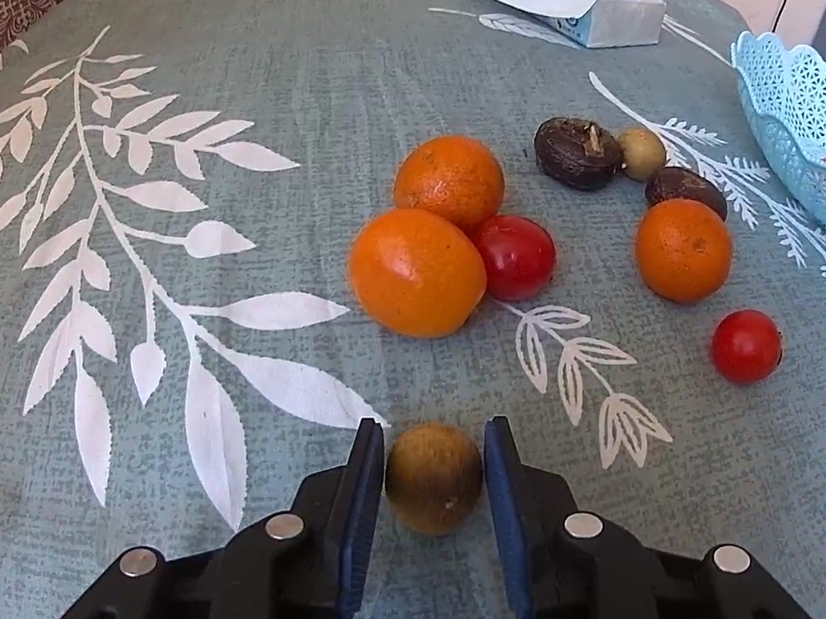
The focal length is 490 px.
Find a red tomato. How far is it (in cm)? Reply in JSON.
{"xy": [520, 253], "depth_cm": 15.6}
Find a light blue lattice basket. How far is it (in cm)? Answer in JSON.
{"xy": [808, 113], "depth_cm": 27.6}
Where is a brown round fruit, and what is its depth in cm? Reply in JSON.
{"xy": [436, 463], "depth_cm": 10.9}
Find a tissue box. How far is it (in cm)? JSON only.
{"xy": [627, 15], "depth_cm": 29.4}
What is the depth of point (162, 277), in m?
0.16
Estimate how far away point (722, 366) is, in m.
0.15
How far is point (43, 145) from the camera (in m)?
0.20
